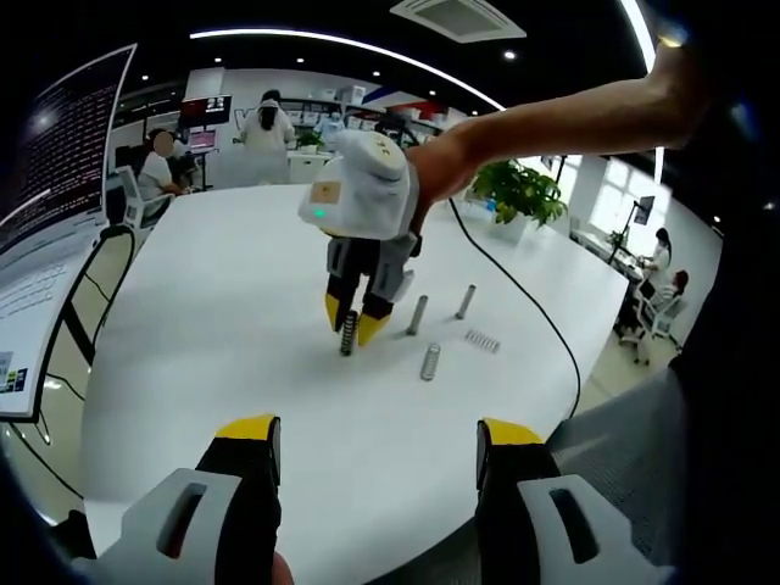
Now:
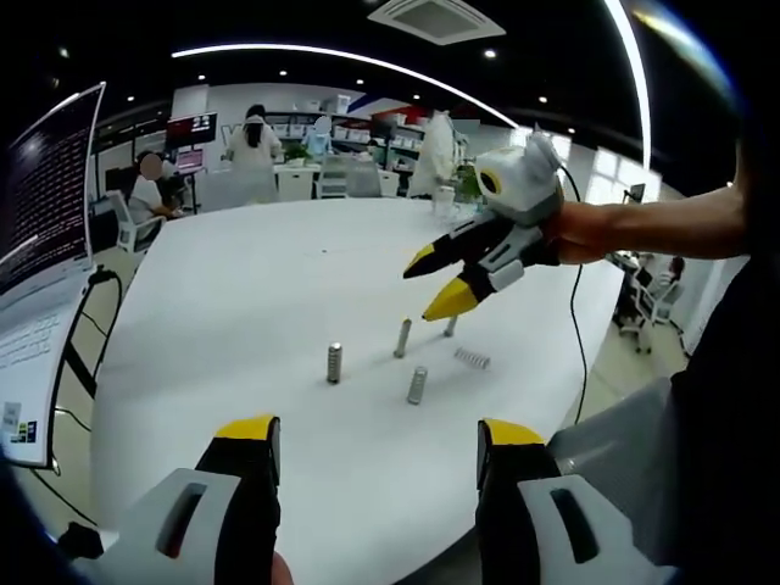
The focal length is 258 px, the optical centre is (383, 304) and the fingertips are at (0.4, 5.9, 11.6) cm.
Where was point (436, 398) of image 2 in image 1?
[447, 377]
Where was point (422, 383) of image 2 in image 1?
[435, 359]
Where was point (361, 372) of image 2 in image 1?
[373, 347]
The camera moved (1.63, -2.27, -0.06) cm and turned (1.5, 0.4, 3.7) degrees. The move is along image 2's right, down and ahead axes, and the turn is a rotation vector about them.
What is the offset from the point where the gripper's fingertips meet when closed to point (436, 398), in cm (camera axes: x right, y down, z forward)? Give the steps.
Match in image 1: (447, 377)
Lens distortion: too large to triangulate
Depth by eye ~ 29.3 cm
Right of the camera ~ 6.4 cm
Down from the camera ~ 11.5 cm
Offset = (right, down, depth) - fingertips = (6.4, 11.5, 29.3) - (0.4, 5.9, 11.6) = (6.0, 5.6, 17.7) cm
Between the fingers? no
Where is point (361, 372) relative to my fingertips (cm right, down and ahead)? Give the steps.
Match in image 1: (373, 347)
Lens distortion: too large to triangulate
Depth by eye ~ 31.5 cm
Right of the camera ~ -2.8 cm
Down from the camera ~ 8.6 cm
Offset = (right, down, depth) - fingertips = (-2.8, 8.6, 31.5) - (0.4, 5.9, 11.6) = (-3.2, 2.7, 19.9) cm
Between the fingers? no
